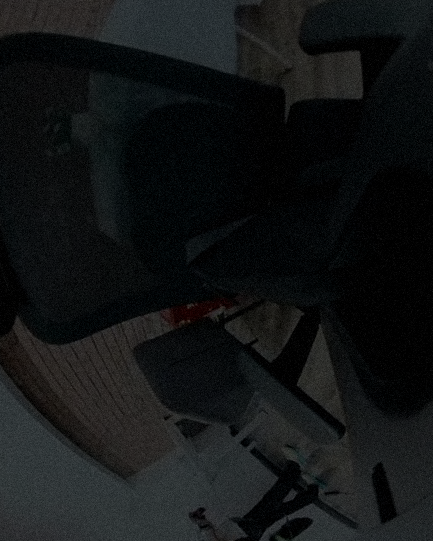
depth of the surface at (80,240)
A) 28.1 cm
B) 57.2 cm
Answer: A) 28.1 cm
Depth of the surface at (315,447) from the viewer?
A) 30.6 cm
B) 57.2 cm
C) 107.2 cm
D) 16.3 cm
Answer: C) 107.2 cm
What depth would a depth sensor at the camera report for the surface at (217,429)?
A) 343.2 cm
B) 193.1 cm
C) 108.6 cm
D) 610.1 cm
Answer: B) 193.1 cm
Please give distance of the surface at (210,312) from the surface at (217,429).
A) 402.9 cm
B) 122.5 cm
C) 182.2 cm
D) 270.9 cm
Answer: C) 182.2 cm
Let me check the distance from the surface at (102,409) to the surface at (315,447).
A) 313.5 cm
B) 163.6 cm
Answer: B) 163.6 cm
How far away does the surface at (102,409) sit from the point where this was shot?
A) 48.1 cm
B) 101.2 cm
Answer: B) 101.2 cm
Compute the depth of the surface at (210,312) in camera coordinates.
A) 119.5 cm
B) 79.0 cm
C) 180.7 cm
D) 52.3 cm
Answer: A) 119.5 cm
